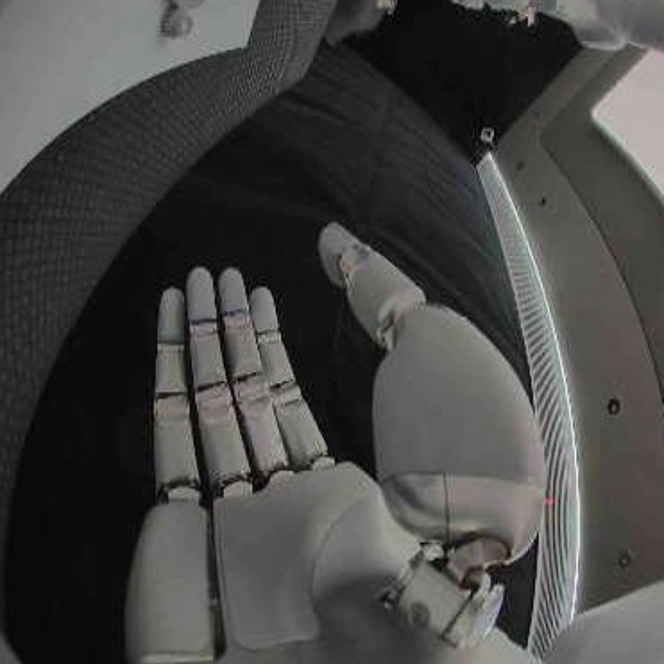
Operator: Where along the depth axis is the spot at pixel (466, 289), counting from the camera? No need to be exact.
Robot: 44 inches
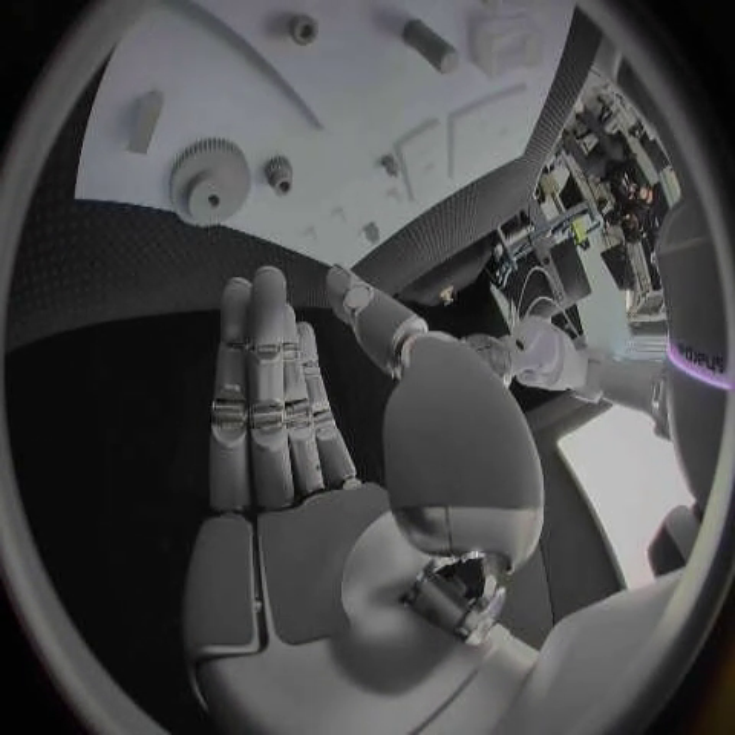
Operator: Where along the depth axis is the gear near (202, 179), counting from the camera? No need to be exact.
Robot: 3 inches
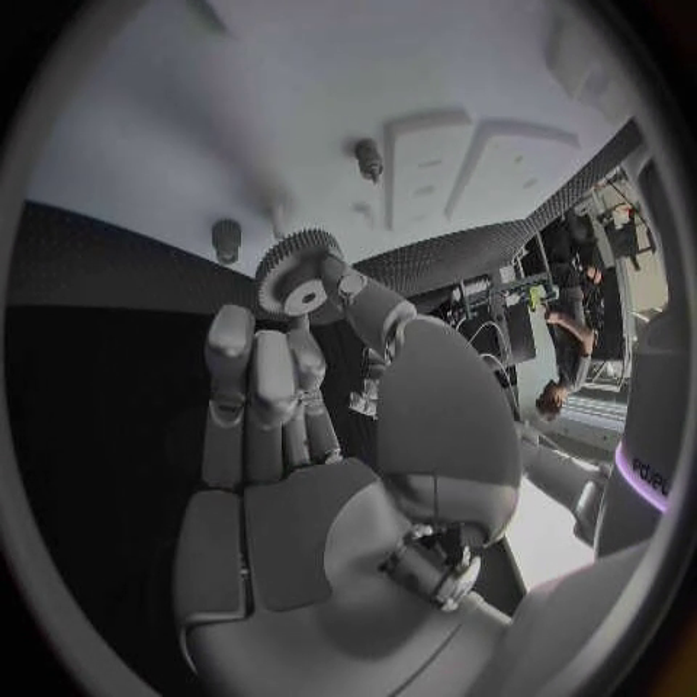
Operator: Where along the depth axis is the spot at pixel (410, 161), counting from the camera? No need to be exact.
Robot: 4 inches
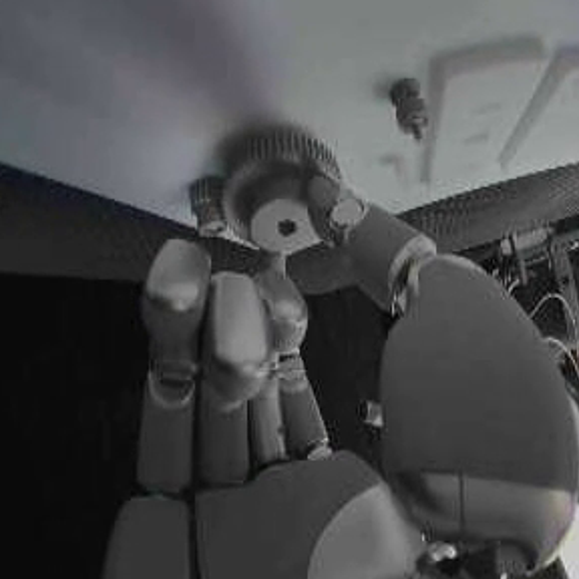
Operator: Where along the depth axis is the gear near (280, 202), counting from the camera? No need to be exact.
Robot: 5 inches
